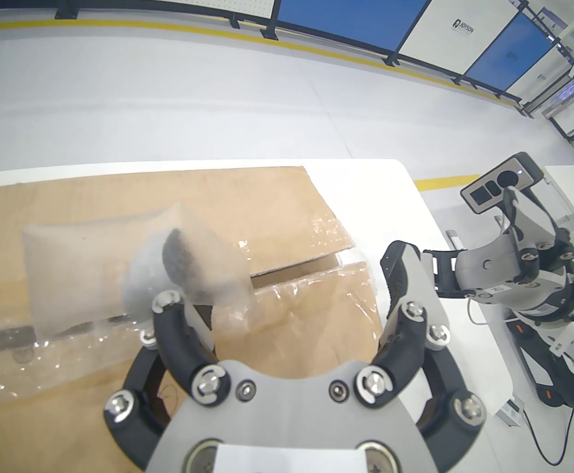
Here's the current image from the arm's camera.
> depth from camera for the spot at (446, 8)
(Unit: inches) A rough figure will do. Answer in a sentence.
The camera sees the spot at (446, 8) at a depth of 81 inches.
> What depth would a depth sensor at the camera report for the spot at (419, 106) (inches)? A rough figure will do. Answer in a sentence.
The image puts the spot at (419, 106) at a depth of 89 inches.
> Judging from the image, how far is the spot at (446, 8) from the spot at (301, 332) (inches)? A rough figure will do. Answer in a sentence.
The estimated distance from the spot at (301, 332) to the spot at (446, 8) is 142 inches.
